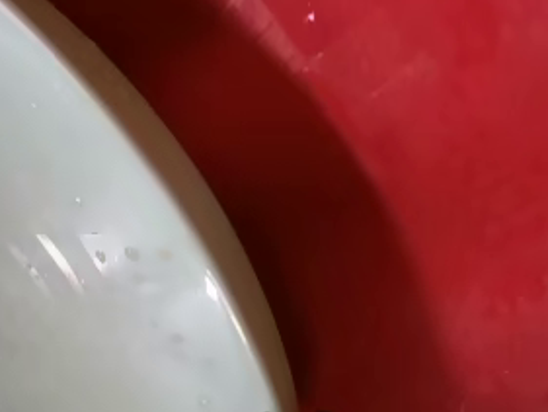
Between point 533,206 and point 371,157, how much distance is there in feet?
0.071

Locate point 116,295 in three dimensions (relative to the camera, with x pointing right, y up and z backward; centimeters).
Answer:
(-2.6, -1.5, -10.5)

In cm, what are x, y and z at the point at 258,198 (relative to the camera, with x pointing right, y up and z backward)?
(-0.2, 0.1, -9.2)

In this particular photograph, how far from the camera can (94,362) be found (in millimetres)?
115

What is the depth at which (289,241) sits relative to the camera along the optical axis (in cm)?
9.3

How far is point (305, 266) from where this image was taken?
0.094 meters

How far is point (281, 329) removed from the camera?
100 millimetres

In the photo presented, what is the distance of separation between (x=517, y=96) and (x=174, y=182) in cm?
4.6

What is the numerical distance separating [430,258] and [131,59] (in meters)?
0.050

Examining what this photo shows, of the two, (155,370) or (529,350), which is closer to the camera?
(529,350)

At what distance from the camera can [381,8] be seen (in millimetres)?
76

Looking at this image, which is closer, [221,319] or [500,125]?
[500,125]

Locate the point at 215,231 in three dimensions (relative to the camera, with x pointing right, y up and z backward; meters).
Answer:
(-0.008, -0.004, -0.091)

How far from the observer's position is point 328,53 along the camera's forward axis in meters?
0.080

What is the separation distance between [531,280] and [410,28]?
0.037 meters

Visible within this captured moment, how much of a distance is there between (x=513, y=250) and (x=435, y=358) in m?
0.021

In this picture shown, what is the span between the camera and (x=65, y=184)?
0.099m

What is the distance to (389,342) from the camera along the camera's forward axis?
9.4 cm

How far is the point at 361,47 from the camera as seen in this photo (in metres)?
0.079

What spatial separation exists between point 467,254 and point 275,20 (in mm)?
40

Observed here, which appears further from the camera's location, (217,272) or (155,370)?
(155,370)
